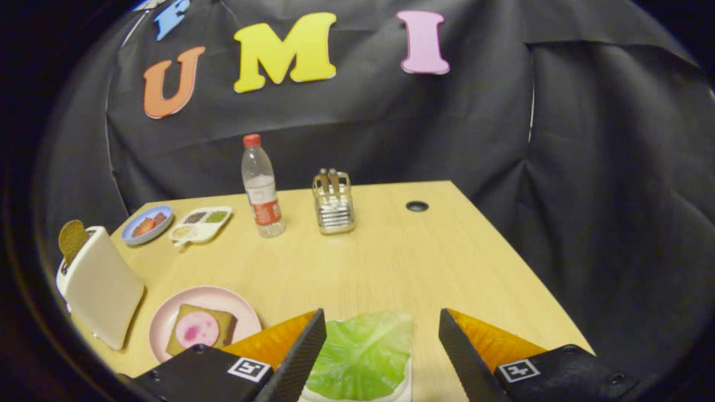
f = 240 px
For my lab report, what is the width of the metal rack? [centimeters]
7.6 centimeters
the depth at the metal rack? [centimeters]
46.6 centimeters
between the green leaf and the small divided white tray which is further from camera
the small divided white tray
